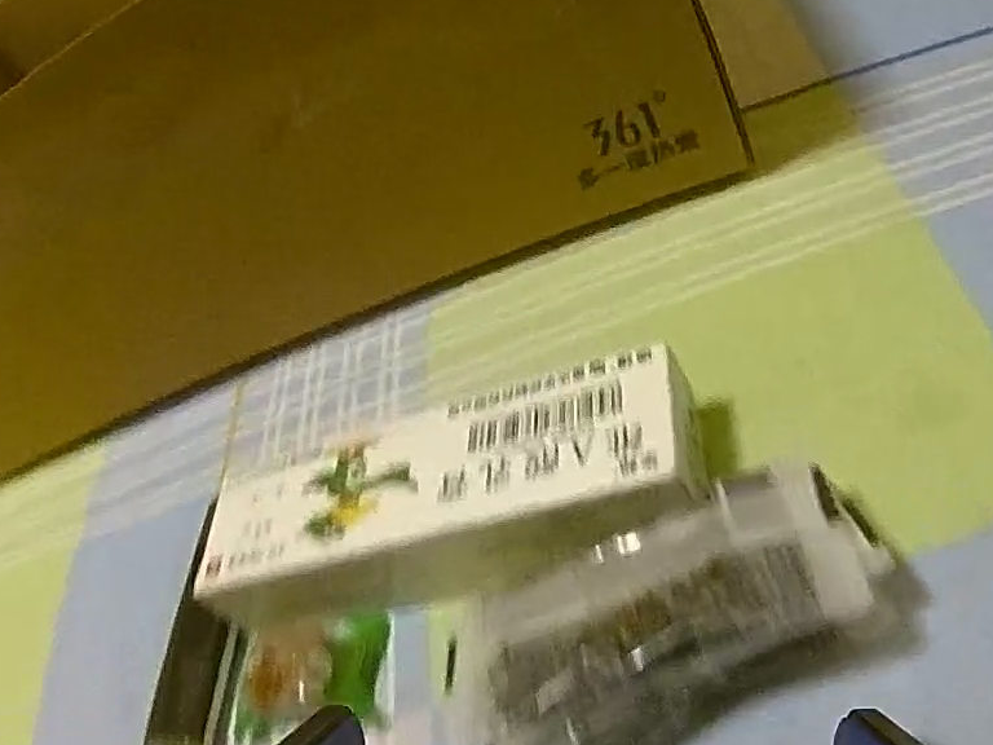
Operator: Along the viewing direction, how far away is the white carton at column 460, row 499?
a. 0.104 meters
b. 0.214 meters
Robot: b
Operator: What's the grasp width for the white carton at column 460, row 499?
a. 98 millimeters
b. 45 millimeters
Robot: b
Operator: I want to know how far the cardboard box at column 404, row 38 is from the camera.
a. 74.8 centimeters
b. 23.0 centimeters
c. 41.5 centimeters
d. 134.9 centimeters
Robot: b
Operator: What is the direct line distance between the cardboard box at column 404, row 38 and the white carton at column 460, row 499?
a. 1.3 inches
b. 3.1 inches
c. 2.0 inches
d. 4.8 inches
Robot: d
